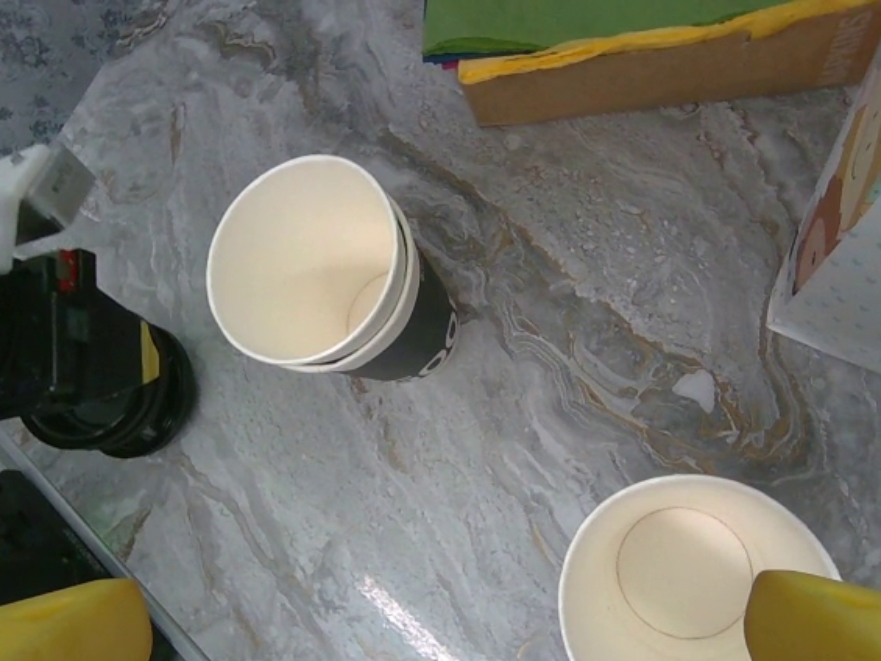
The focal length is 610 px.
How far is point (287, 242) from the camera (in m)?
0.290
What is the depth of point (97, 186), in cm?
47.5
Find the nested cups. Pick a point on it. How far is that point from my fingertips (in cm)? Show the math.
Where the fingertips would meet: pixel (448, 605), depth: about 9.3 cm
Nested cups: pixel (307, 258), depth: about 30.6 cm
Forward = object depth - fingertip depth = 30.6 - 9.3 = 21.3 cm
Right of the fingertips: about -6.8 cm
Down from the fingertips: about -9.4 cm
Distance = sqrt(forward^2 + right^2 + down^2) = sqrt(21.3^2 + (-6.8)^2 + (-9.4)^2) = 24.3 cm
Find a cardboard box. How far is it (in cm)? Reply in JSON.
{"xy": [674, 70], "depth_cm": 30.2}
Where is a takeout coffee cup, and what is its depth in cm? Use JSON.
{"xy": [674, 610], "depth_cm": 29.1}
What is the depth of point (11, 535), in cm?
41.9
